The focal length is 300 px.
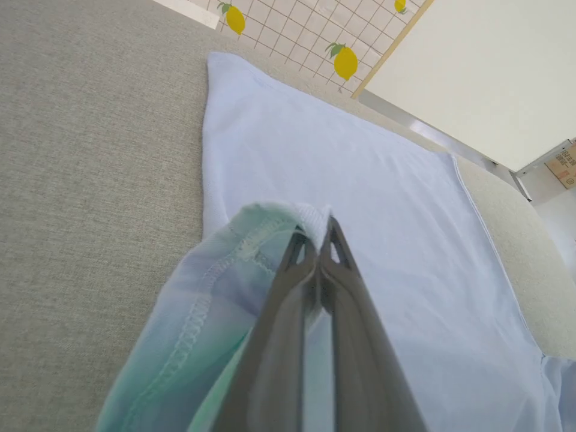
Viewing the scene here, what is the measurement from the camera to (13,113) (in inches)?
7.78

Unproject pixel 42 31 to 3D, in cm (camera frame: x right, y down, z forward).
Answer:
(-20.5, -15.5, 24.1)

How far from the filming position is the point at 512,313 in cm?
34.5

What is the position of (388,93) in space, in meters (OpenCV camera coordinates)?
(0.415, -0.505, 1.159)

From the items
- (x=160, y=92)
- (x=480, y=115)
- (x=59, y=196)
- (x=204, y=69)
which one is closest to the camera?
(x=59, y=196)

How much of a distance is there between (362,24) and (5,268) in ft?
3.03

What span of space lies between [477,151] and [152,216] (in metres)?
1.64

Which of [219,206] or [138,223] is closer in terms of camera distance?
[138,223]

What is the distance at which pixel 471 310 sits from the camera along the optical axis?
31.0cm

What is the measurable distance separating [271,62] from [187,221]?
282 mm

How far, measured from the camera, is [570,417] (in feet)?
0.94

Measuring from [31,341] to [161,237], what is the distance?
0.08m

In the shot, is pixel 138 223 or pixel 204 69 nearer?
pixel 138 223

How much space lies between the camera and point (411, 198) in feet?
1.18

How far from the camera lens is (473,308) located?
313 mm

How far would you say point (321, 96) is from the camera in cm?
40.8

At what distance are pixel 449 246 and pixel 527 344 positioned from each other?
0.474ft

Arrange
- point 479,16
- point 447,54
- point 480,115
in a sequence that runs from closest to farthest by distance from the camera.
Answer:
1. point 479,16
2. point 447,54
3. point 480,115

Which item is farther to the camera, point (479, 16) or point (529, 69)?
point (529, 69)

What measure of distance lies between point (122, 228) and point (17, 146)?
85 mm

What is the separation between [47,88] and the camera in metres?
0.22

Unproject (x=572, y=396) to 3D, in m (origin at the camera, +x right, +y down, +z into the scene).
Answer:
(0.317, 0.204, 0.295)

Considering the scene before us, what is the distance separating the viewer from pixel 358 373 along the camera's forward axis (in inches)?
2.24
